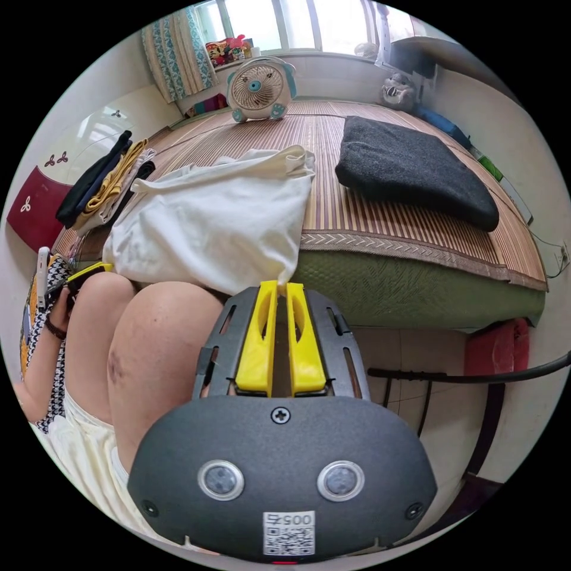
### What is the distance between the camera and the point at [397, 168]?
roughly 0.180 metres

### Which is at less depth: the point at [232, 376] or the point at [408, 254]?
the point at [232, 376]

### Tell me the distance from the camera to the point at [323, 161].
roughly 0.269 metres

### Is it the case that the point at [250, 404] lies farther from the camera than the point at [389, 178]? (Y/N)
N

### how far away is the point at [224, 341] from the camera in this shot
roughly 0.074 metres

